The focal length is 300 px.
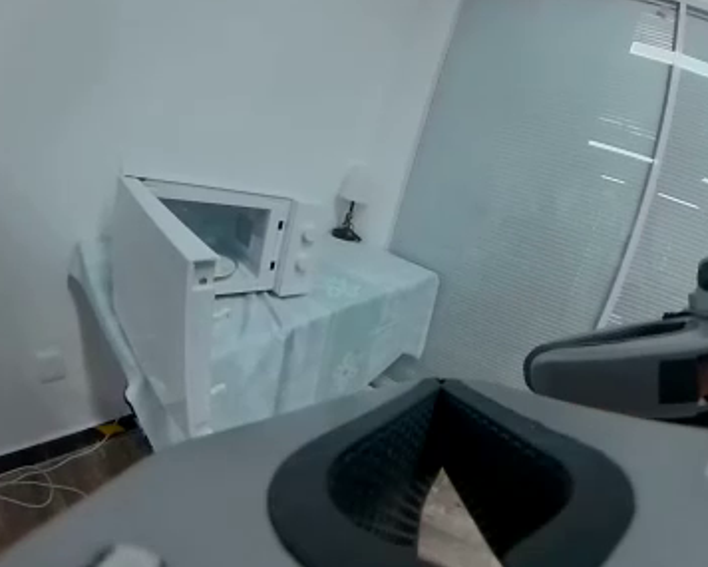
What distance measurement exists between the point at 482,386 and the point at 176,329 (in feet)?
1.01

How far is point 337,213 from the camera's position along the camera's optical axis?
1559 millimetres

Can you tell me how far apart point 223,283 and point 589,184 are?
1.33 meters

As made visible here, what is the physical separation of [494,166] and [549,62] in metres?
0.56

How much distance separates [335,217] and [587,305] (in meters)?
1.29

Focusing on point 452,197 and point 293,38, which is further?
point 452,197

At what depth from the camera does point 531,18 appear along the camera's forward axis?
0.91 m

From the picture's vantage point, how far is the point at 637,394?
0.270ft

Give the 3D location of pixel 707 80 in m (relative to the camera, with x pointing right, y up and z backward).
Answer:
(1.417, 0.840, -0.505)

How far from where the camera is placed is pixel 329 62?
1.09 m

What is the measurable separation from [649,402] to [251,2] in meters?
1.26

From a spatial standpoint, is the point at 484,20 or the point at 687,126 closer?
the point at 687,126

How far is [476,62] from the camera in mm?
1109

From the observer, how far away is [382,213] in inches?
59.19

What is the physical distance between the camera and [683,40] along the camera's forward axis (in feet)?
1.69

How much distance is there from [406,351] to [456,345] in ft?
0.81

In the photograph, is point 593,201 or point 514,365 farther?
point 514,365

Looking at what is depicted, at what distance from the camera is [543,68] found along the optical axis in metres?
0.94

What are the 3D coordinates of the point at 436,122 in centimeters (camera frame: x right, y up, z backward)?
(36.6, 78.0, -128.1)

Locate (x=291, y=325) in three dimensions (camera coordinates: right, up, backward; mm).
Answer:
(-141, -94, -705)

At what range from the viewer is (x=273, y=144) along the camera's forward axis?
1.12 m
